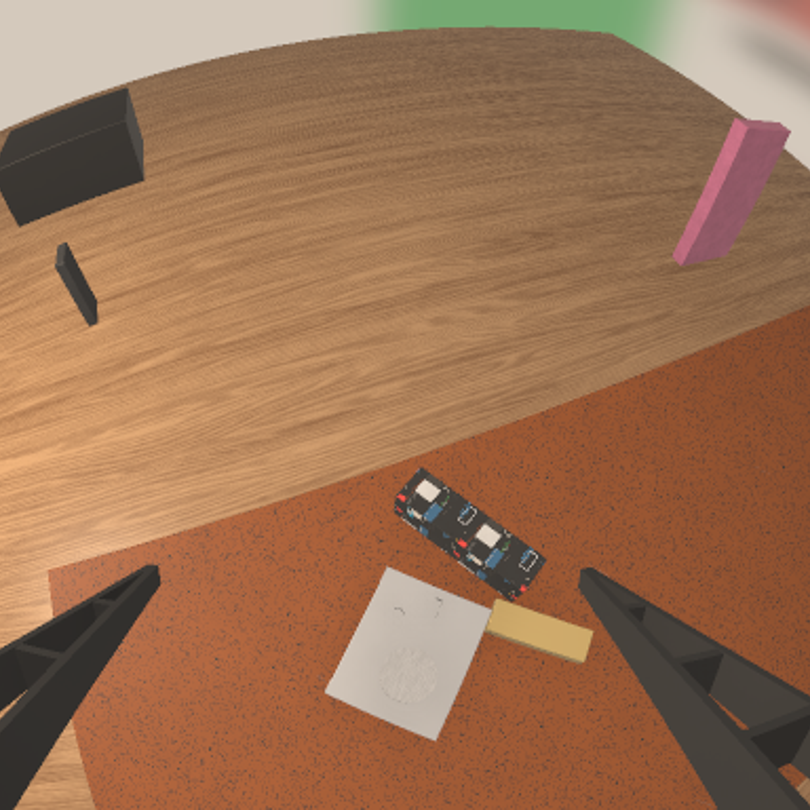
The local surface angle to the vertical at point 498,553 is 89°.
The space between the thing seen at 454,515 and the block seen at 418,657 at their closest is 3.3 cm.
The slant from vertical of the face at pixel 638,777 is 90°.
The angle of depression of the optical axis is 57°.
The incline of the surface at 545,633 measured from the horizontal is 1°.
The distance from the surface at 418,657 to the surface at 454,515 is 14.5 cm.
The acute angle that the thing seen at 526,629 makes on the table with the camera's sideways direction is 22°.
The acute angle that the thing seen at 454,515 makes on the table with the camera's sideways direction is 39°.
